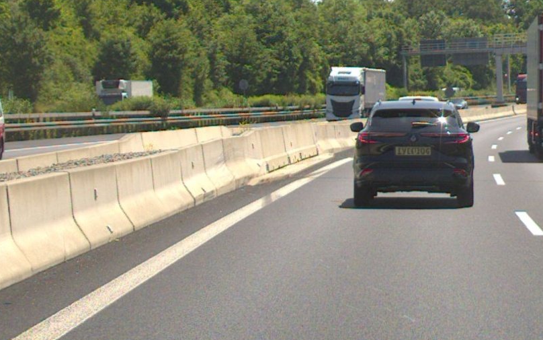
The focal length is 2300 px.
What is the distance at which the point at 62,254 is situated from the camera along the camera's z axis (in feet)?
69.6

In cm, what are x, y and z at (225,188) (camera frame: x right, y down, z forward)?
(-71, 27, 3573)

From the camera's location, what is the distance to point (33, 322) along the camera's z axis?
16.2 meters

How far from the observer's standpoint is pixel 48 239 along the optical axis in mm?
21132

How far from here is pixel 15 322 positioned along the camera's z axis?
52.9ft

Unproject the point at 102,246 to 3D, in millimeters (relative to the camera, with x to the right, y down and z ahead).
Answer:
(-1699, 764, 23364)

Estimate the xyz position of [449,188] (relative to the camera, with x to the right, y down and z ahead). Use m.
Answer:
(2.54, 0.27, 32.74)

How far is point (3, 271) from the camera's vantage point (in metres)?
18.5

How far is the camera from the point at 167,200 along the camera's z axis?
29.8 metres

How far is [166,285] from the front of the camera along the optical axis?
63.1 ft

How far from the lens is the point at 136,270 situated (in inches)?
828

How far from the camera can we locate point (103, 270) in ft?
69.0
